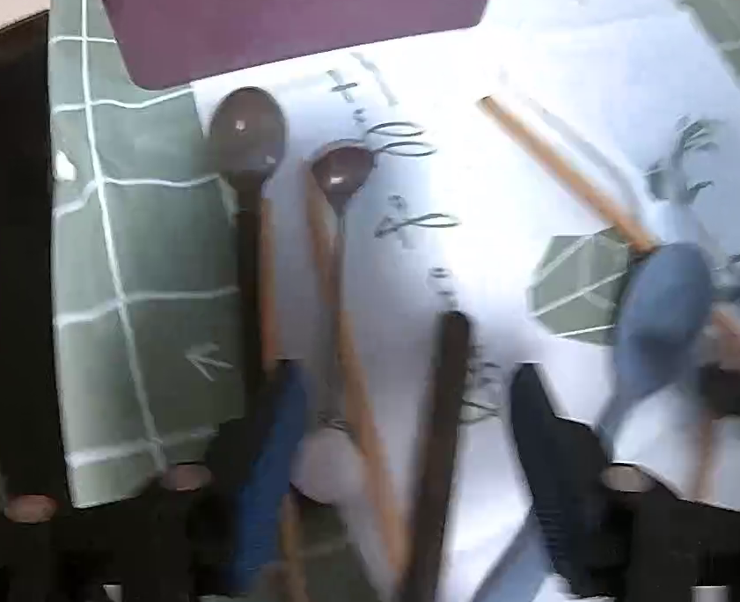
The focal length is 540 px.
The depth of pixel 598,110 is 23.2 centimetres.
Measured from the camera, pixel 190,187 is 19.7 centimetres away.
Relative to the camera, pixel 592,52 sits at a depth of 24.7 centimetres.
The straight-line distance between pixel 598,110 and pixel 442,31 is 8.7 centimetres.
